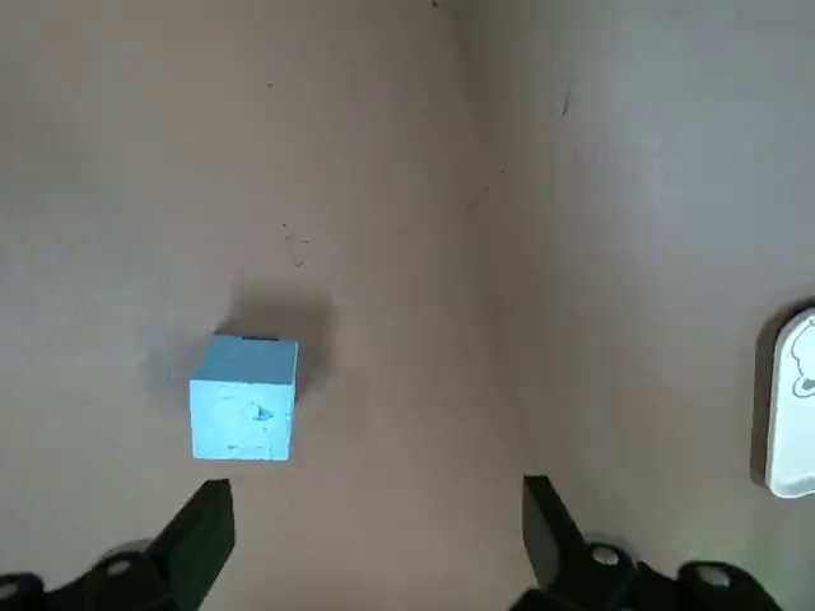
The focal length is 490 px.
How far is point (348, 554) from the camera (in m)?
0.45
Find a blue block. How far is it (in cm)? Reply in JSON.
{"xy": [246, 397], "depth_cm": 30.9}
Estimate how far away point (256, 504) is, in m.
0.41
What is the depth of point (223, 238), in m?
0.32
